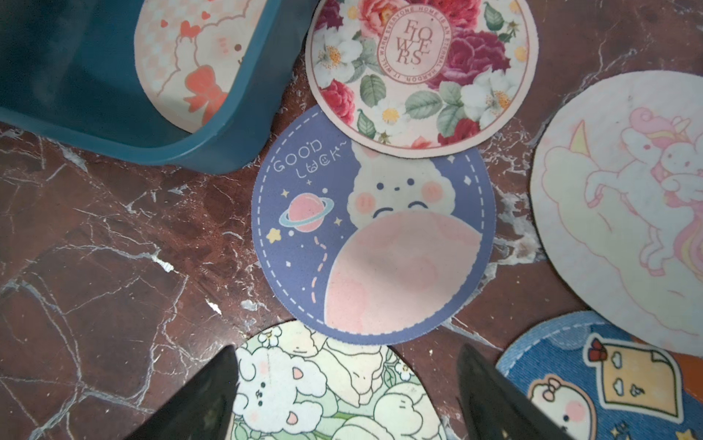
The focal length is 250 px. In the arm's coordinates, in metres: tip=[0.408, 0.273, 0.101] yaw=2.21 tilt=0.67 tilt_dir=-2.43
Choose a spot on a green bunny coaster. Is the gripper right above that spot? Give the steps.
Green bunny coaster: at (327, 392)
Where the gripper would land: (353, 318)
Error right in the image ≈ -0.018 m
Error up in the image ≈ -0.045 m
Image right, in the arm's axes = (cos(yaw), sin(yaw)) = (cos(2.21), sin(2.21)) = (-0.597, 0.803)
Image up, in the arm's axes = (-sin(yaw), cos(yaw)) = (-0.803, -0.597)
Move = error right · image right + error up · image up = -0.018 · (-0.597, 0.803) + (-0.045) · (-0.803, -0.597) = (0.047, 0.012) m
New position = tip + move = (0.408, 0.273) + (0.047, 0.012) = (0.455, 0.285) m
Distance to move = √(0.047² + 0.012²) = 0.049 m
Lined up (within 0.02 m)? 0.049 ≥ 0.02, so no
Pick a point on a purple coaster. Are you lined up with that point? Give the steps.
Purple coaster: at (372, 228)
Where the gripper would land: (353, 318)
Error right in the image ≈ 0.016 m
Error up in the image ≈ 0.059 m
Image right, in the arm's axes = (cos(yaw), sin(yaw)) = (cos(2.21), sin(2.21)) = (-0.597, 0.803)
Image up, in the arm's axes = (-sin(yaw), cos(yaw)) = (-0.803, -0.597)
Move = error right · image right + error up · image up = 0.016 · (-0.597, 0.803) + 0.059 · (-0.803, -0.597) = (-0.057, -0.022) m
New position = tip + move = (0.408, 0.273) + (-0.057, -0.022) = (0.351, 0.251) m
Distance to move = √((-0.057)² + (-0.022)²) = 0.061 m
Lined up (within 0.02 m)? 0.061 ≥ 0.02, so no
